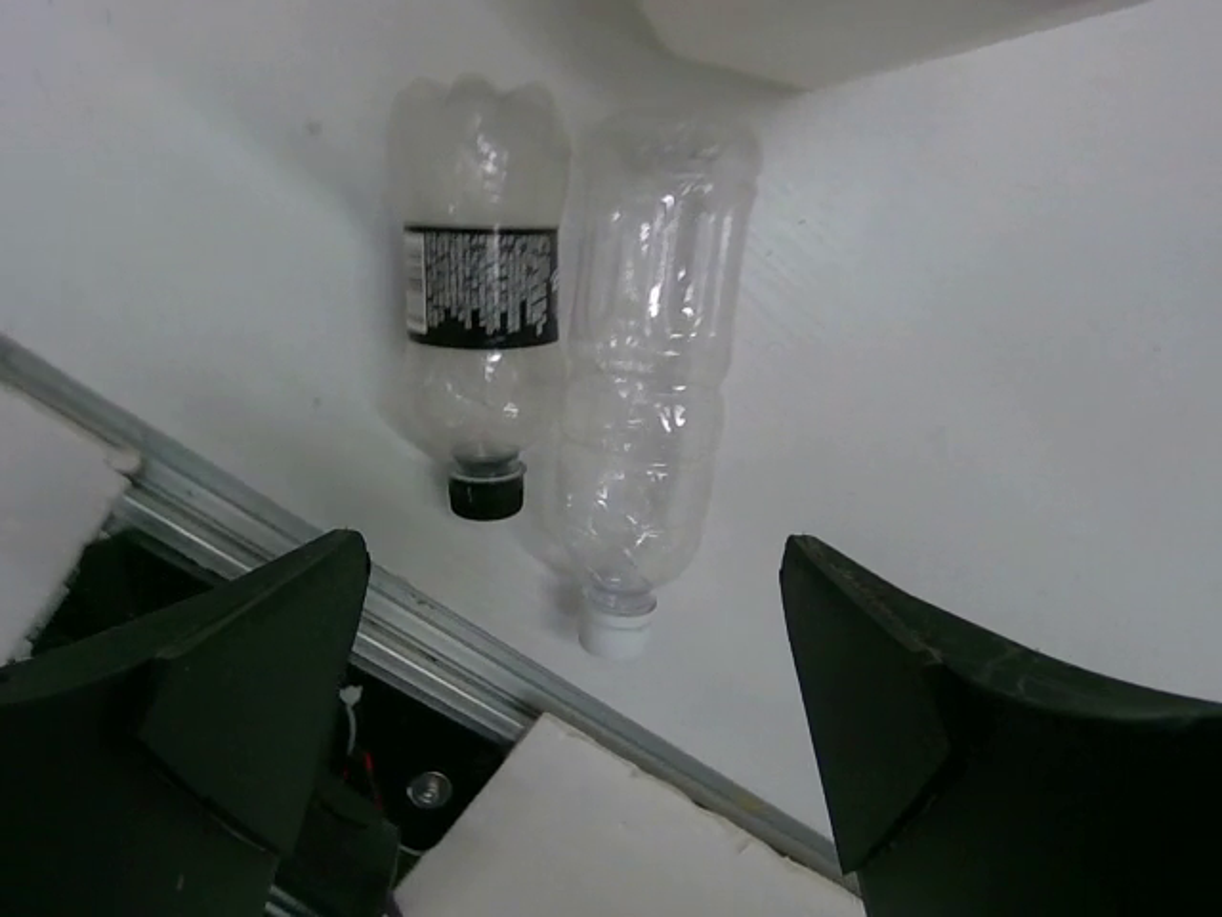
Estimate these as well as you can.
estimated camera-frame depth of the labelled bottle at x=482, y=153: 24.5 centimetres
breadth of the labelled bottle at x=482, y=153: 5.3 centimetres
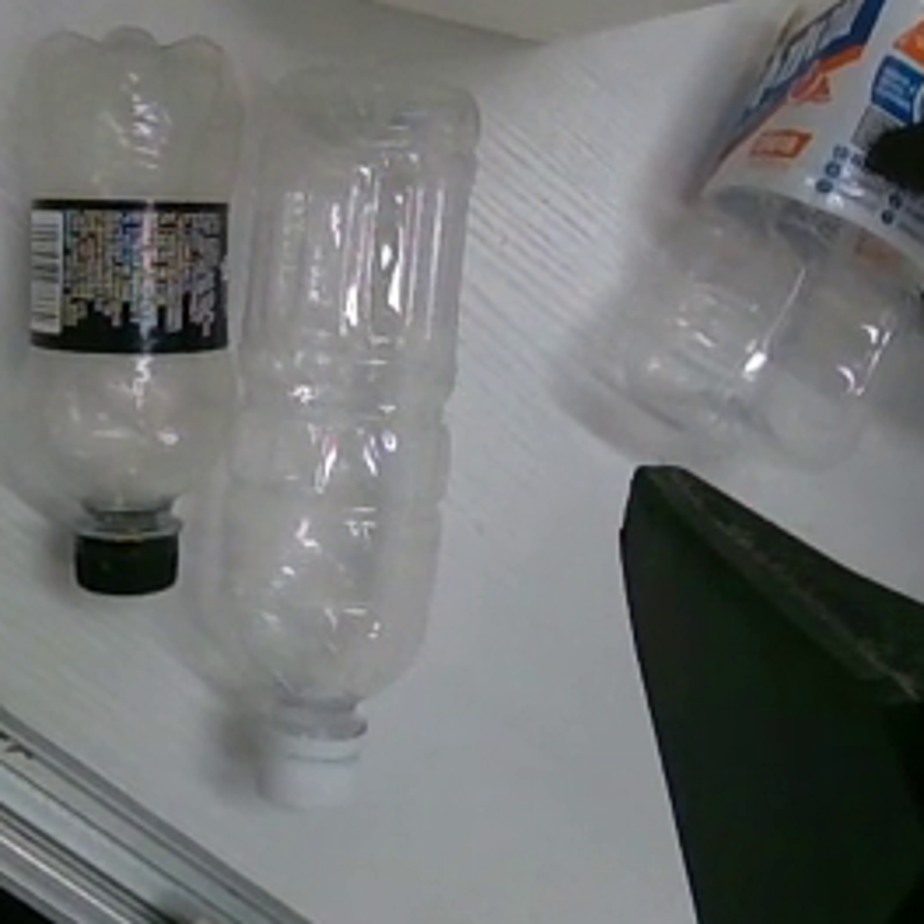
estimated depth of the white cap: 39.4 centimetres
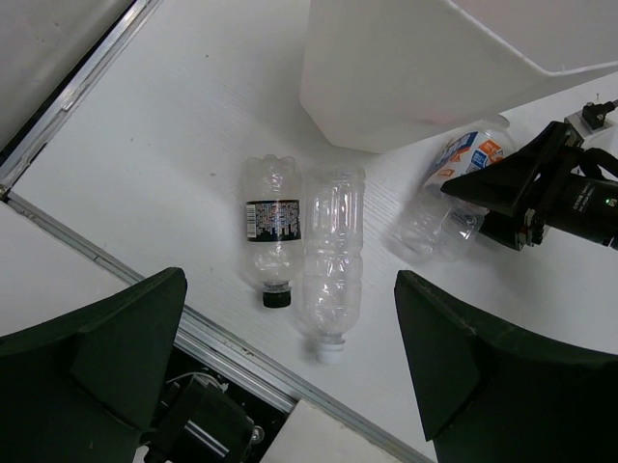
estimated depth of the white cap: 39.6 centimetres
